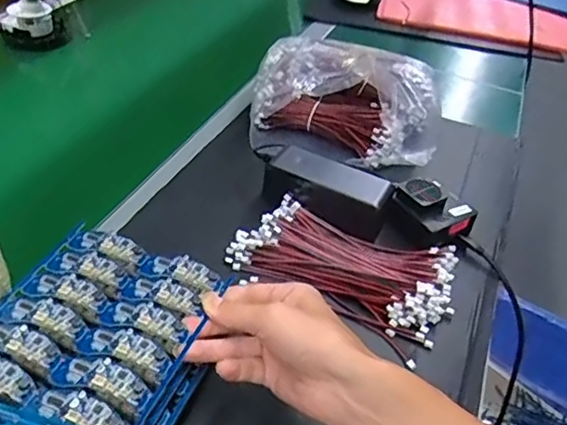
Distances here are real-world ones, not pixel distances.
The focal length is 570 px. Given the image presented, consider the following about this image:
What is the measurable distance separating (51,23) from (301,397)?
764mm

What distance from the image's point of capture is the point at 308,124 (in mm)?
742

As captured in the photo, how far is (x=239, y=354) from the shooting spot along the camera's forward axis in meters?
0.407

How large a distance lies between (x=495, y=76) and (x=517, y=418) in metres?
0.720

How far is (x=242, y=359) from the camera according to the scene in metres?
0.402

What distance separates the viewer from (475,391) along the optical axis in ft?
1.563

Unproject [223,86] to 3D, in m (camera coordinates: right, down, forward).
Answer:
(-0.157, -0.333, 1.512)

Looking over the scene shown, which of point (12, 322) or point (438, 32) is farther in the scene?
point (438, 32)

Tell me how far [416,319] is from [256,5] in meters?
1.046

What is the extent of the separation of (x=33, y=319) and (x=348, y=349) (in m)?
0.216

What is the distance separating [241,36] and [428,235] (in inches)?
38.74

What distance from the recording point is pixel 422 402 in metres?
0.354

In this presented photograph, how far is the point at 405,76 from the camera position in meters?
0.723

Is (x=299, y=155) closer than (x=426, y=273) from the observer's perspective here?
No

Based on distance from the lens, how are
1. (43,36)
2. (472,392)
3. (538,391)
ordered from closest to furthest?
(472,392) → (43,36) → (538,391)

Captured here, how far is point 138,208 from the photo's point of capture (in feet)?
2.063

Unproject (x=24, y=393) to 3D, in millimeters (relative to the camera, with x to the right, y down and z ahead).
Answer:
(-160, 111, 353)

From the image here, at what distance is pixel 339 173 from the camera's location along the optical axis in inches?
24.02

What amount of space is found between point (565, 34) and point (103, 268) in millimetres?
1036

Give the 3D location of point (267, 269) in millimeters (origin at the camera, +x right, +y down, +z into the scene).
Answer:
(-15, 54, 549)

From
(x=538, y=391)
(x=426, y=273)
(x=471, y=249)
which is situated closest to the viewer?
(x=426, y=273)

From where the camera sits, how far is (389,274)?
540mm
